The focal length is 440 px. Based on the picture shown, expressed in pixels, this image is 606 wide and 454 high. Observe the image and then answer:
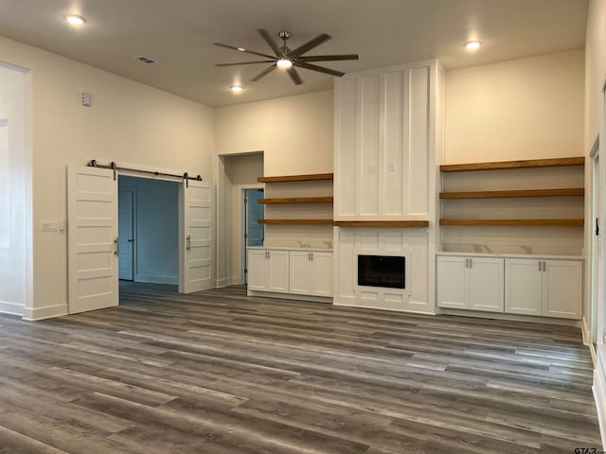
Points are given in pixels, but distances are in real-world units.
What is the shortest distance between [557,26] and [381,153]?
103 inches

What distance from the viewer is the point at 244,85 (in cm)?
756

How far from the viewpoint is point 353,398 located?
3203 millimetres

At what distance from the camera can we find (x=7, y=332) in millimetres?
5215

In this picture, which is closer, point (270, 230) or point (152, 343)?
point (152, 343)

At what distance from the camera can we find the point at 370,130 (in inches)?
264

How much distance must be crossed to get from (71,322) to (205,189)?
371cm

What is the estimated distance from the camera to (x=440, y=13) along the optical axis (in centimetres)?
495

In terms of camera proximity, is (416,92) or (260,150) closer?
(416,92)

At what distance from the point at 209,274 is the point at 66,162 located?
347 cm

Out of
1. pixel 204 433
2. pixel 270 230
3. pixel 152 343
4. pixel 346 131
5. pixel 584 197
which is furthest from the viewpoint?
pixel 270 230

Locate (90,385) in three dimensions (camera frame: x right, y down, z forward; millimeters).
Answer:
(-1665, 1242, 3475)

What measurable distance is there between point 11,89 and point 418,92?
5.65m

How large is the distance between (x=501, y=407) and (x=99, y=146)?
20.7ft

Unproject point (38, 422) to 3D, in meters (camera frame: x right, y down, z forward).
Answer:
(-1.68, 1.24, 2.82)

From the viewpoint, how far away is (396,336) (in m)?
5.00

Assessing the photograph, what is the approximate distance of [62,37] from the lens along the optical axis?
5617 mm

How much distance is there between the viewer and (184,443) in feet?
8.38

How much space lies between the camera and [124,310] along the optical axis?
657 cm

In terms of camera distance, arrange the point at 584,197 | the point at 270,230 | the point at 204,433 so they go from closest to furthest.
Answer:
the point at 204,433
the point at 584,197
the point at 270,230

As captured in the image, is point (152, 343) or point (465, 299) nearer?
point (152, 343)

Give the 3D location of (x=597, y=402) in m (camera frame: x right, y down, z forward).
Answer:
(2.01, 1.20, 3.03)

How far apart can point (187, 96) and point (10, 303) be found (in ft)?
14.7
